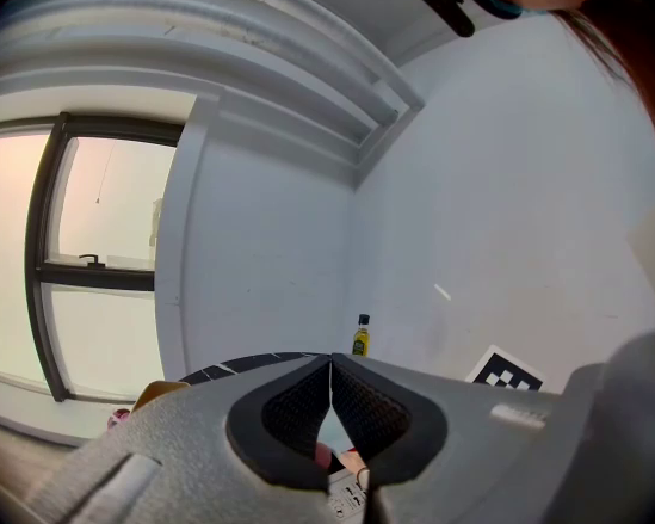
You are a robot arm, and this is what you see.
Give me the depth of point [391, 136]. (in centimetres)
approximately 96.7 cm

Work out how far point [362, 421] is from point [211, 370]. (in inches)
approximately 24.6 in

